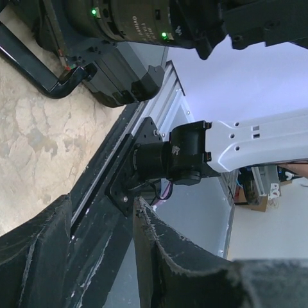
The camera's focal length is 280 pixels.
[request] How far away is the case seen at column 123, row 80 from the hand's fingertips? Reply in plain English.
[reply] The fingertips are 0.262 m from the case seen at column 123, row 80.
